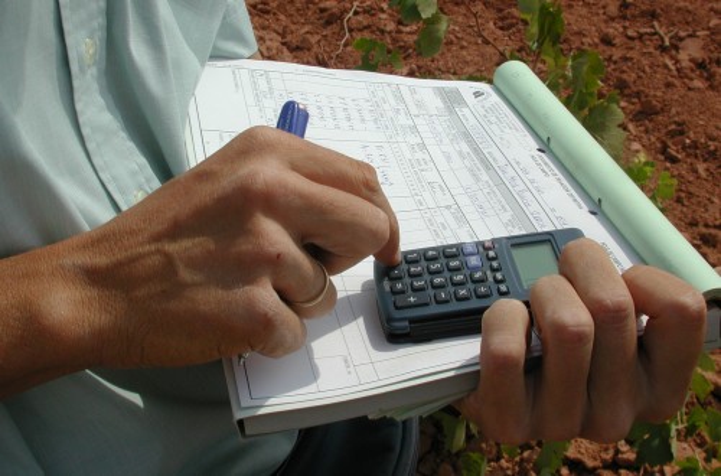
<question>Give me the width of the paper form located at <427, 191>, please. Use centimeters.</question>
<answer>approximately 22.4 centimeters</answer>
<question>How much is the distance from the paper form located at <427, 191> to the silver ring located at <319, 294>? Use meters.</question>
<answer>approximately 0.139 meters</answer>
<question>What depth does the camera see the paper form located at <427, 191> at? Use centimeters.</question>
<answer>approximately 69.1 centimeters</answer>
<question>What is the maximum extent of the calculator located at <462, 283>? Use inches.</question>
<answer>approximately 4.4 inches</answer>
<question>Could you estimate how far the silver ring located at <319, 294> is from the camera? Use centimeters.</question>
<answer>approximately 57.7 centimeters</answer>
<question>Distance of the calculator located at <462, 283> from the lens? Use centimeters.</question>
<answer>approximately 62.2 centimeters</answer>
